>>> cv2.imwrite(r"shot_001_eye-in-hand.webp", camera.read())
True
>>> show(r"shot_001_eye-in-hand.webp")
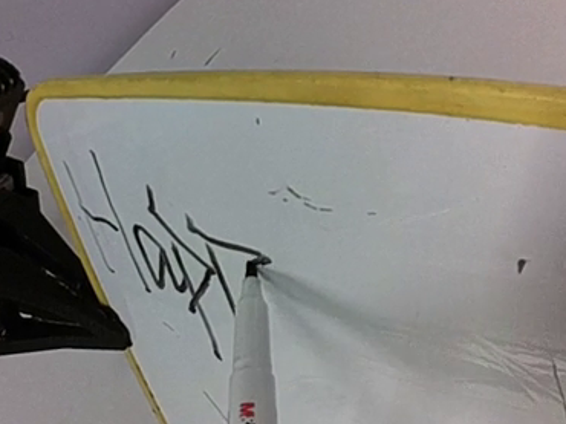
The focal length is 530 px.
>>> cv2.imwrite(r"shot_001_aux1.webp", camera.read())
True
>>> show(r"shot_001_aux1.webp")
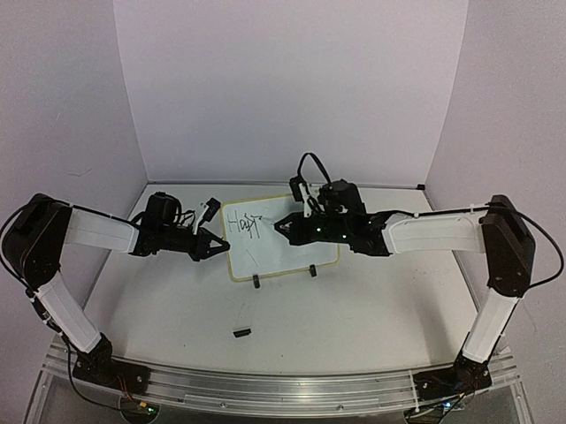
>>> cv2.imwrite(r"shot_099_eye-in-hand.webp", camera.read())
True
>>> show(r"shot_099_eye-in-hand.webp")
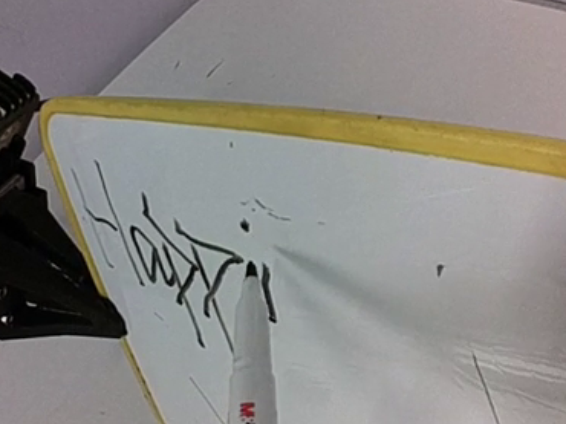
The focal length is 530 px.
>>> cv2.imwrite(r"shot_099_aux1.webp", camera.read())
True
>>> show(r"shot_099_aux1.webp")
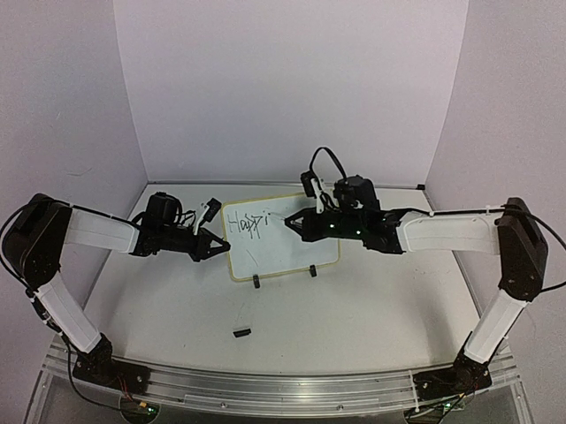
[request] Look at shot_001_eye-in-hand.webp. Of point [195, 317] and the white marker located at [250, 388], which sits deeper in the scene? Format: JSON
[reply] {"answer": "point [195, 317]"}
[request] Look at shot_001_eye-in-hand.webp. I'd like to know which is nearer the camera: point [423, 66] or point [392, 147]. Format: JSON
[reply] {"answer": "point [392, 147]"}
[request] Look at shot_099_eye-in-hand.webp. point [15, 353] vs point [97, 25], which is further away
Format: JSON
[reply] {"answer": "point [97, 25]"}
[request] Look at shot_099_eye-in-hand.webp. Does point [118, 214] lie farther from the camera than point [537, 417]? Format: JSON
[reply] {"answer": true}
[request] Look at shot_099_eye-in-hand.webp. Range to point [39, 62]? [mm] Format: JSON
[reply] {"answer_mm": 576}
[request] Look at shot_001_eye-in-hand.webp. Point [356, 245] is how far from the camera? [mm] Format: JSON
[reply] {"answer_mm": 115}
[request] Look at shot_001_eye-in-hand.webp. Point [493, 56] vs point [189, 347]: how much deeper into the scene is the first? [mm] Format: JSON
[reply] {"answer_mm": 183}
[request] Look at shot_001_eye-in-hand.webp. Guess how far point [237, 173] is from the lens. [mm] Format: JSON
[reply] {"answer_mm": 125}
